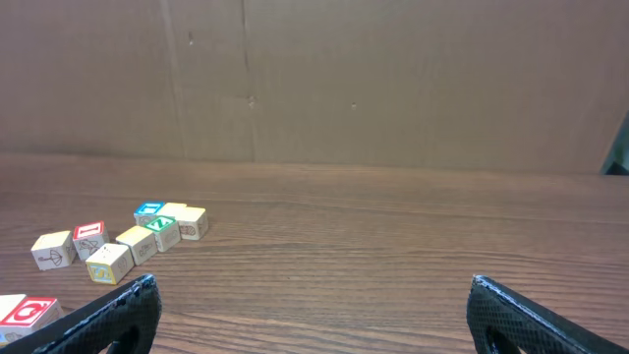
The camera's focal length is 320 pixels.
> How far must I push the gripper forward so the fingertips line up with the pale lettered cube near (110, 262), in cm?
about 19.2 centimetres
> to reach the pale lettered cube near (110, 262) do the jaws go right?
nope
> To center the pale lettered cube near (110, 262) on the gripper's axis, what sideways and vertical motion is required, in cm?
21.3 centimetres left and 15.0 centimetres down
